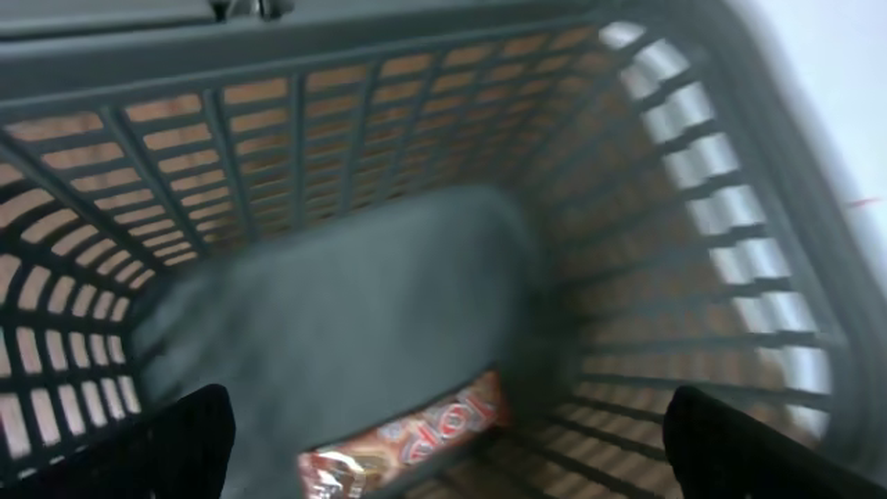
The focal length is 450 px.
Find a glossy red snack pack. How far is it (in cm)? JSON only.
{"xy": [349, 469], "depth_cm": 35.1}
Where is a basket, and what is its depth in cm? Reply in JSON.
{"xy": [204, 136], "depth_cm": 20.7}
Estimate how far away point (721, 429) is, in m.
0.076
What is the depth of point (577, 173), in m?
0.376
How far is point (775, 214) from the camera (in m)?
0.255
